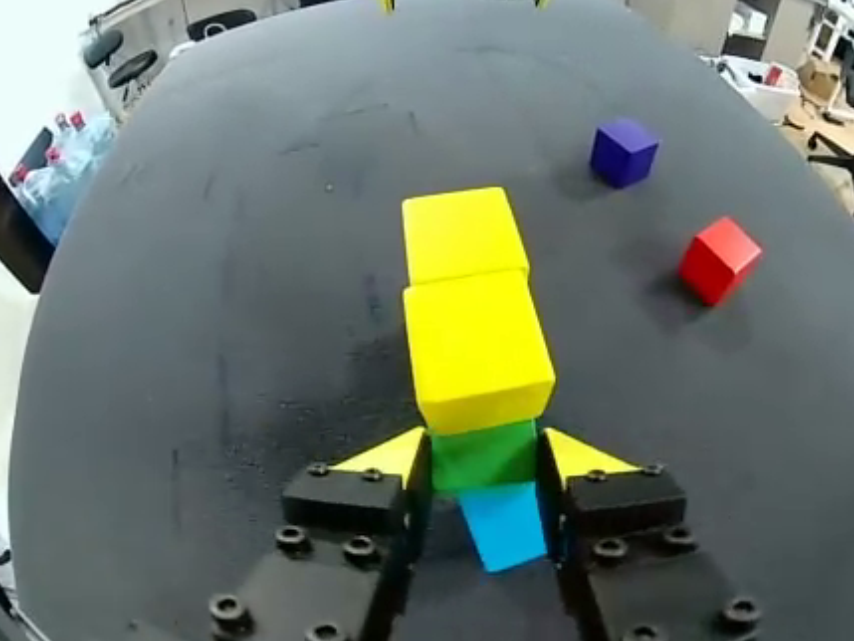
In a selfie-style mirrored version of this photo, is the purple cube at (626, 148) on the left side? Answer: yes
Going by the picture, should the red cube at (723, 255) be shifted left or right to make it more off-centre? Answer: right
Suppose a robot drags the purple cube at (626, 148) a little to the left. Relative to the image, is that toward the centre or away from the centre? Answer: toward the centre
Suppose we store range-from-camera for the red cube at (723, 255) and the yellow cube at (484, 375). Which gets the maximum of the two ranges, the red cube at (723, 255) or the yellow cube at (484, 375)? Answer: the red cube
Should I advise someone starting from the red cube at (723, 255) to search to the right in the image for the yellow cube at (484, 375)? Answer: no
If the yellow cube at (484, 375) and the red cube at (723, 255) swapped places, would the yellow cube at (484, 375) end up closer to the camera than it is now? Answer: no
